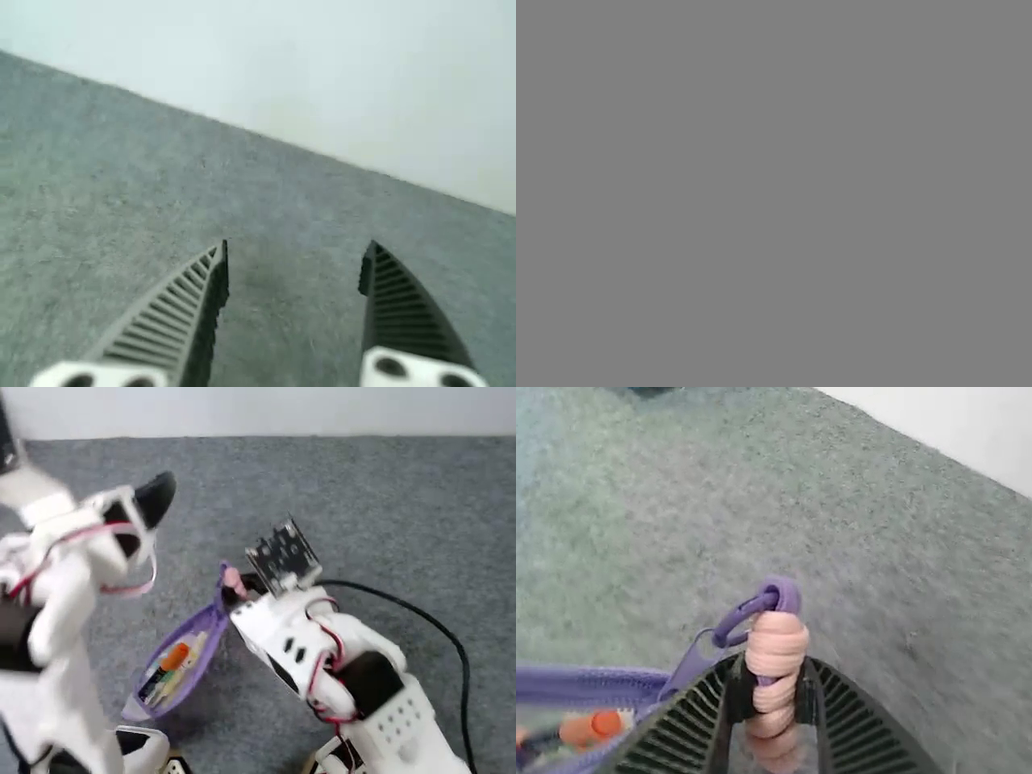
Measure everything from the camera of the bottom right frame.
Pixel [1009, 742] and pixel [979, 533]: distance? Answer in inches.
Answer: 7.6 inches
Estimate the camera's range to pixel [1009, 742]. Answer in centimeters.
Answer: 29.5 centimeters
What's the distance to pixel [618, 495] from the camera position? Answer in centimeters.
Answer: 42.5 centimeters
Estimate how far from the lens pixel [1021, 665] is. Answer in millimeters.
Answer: 328 millimeters
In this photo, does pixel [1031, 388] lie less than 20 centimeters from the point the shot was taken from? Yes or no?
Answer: no
